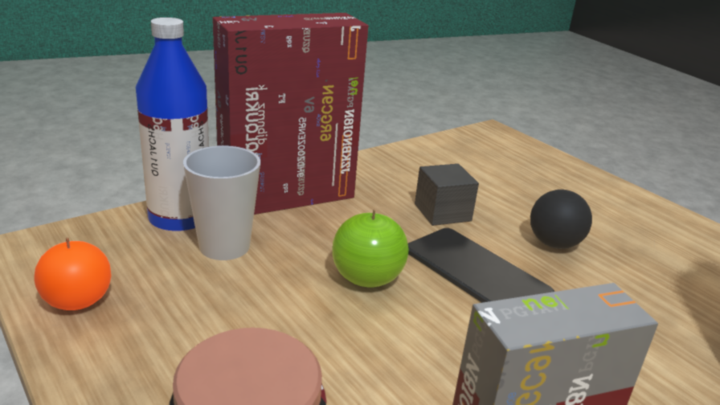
What is the distance between the camera and the bottle at (x=169, y=124)? Reply in plain English.
Its depth is about 63.7 centimetres.
At what distance from the camera does the ball at (x=561, y=218) appear? Reply in plain English.
Depth: 68.5 centimetres.
Q: distance between the bottle at (x=169, y=124) and the cube at (x=446, y=194)? Reply in plain English.
Roughly 31.1 centimetres in a straight line.
Give the 3D distance separating the surface at (x=136, y=231) and the ball at (x=561, y=218). Reply in plain English.
Roughly 45.7 centimetres.
Ranking the cup at (x=222, y=198) and the cube at (x=446, y=194) by distance from the camera, which comes out farther? Reply in plain English.
Farther: the cube
For this image, determine the depth of the surface at (x=53, y=312). Reply in plain English.
I'd estimate 56.4 centimetres.
Depth check: which is nearer the camera, the surface at (x=229, y=254) or the surface at (x=72, y=247)? Reply in plain English.
The surface at (x=72, y=247) is closest.
Tell me the distance between the camera and the surface at (x=96, y=183). Reply in plain English.
Around 222.7 centimetres.
